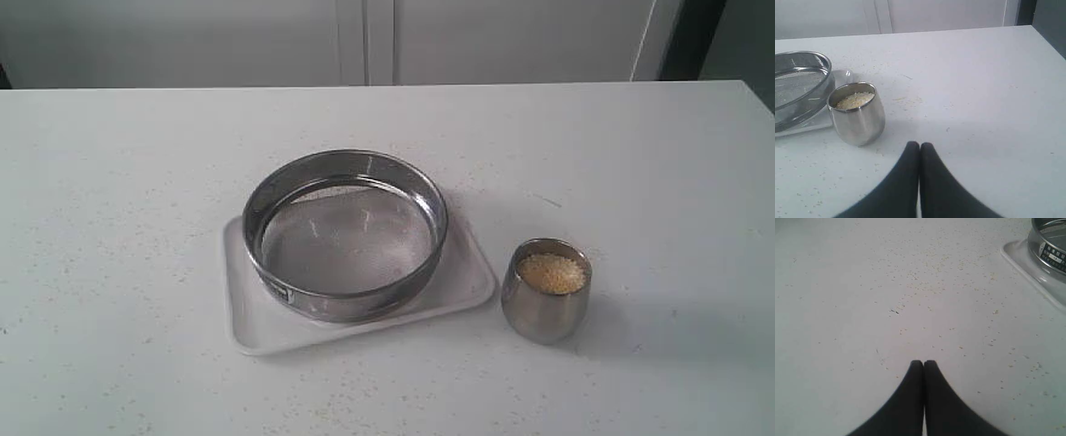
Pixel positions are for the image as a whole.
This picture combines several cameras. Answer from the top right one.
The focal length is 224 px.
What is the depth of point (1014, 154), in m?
0.305
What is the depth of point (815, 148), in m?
0.348
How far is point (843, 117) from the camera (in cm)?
29.5
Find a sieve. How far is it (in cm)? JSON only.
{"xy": [800, 86], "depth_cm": 48.5}
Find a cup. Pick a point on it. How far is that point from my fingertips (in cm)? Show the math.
Where the fingertips would meet: pixel (918, 159), depth ≈ 12.0 cm
Cup: pixel (859, 116), depth ≈ 29.7 cm
Ahead = object depth − fingertip depth = 29.7 − 12.0 = 17.7 cm
Right of the fingertips ≈ -7.9 cm
Down from the fingertips ≈ -1.0 cm
Distance = √(ahead² + right² + down²) = √(17.7² + (-7.9)² + (-1.0)²) = 19.4 cm
